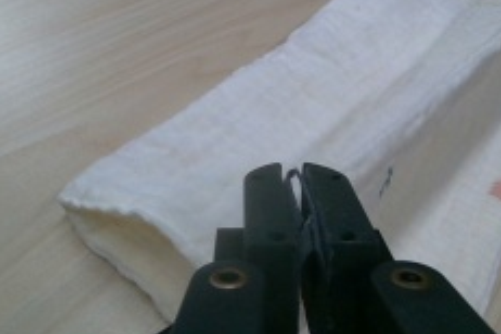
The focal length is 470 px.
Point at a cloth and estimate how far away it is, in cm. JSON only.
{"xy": [363, 103], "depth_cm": 22.7}
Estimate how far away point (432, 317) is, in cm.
6.2
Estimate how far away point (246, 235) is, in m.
0.081
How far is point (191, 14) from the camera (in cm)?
27.0
